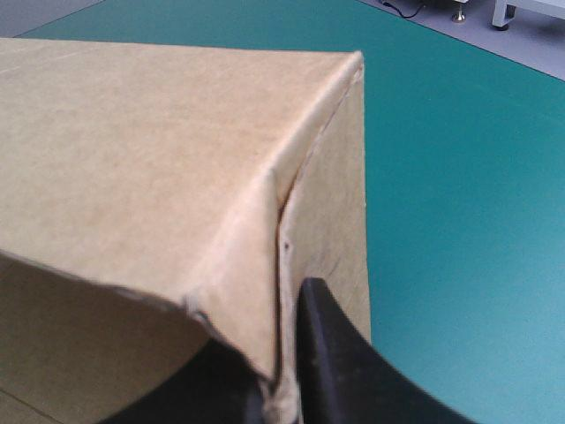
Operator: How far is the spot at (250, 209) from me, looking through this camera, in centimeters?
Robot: 8.9 cm
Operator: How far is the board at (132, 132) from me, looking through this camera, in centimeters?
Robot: 11.9 cm
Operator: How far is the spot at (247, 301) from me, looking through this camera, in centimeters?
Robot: 8.3 cm
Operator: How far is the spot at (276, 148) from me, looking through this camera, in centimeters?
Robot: 10.4 cm
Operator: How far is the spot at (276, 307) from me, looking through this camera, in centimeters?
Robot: 9.4 cm
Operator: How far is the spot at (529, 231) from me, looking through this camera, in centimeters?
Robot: 28.9 cm
